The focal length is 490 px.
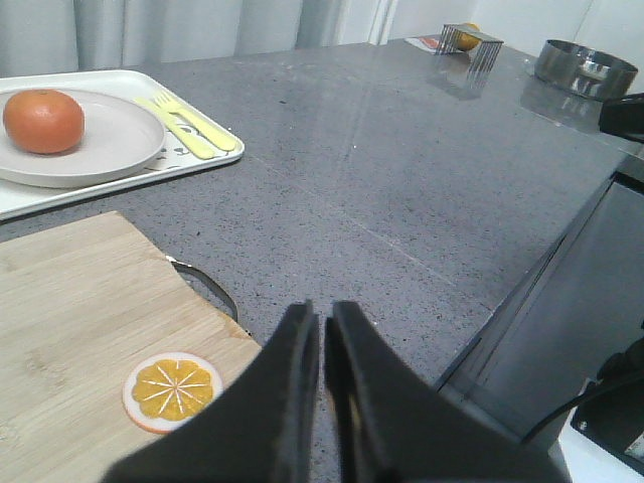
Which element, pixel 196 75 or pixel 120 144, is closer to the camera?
pixel 120 144

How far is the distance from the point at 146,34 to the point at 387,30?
66.4cm

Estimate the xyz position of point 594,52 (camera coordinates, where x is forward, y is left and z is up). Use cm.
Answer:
(135.6, -73.9, 45.3)

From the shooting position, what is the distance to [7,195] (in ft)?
1.458

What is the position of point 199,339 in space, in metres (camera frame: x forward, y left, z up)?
(0.344, 0.086, -0.084)

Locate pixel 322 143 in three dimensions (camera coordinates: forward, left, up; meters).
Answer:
(0.691, 0.001, 0.106)

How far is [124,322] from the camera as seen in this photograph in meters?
0.343

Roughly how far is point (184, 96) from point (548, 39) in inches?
44.10

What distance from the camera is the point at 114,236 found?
16.22 inches

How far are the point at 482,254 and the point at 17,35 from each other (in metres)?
0.640

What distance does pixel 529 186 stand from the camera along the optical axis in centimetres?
72.4

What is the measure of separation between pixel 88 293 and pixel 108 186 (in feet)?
0.487

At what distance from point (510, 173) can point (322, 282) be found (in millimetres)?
431

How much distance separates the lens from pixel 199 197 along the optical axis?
0.515m

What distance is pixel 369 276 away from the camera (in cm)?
47.1

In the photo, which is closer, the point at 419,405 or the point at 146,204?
the point at 419,405

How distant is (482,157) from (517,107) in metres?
0.346

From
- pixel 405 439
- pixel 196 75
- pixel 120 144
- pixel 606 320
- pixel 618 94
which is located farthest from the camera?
pixel 618 94

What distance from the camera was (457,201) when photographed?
63.6 centimetres

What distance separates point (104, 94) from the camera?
1.951 feet

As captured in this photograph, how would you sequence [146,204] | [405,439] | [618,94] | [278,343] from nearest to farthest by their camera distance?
[405,439]
[278,343]
[146,204]
[618,94]

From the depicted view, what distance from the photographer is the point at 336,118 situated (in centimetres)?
77.9

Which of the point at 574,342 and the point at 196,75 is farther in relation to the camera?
the point at 574,342
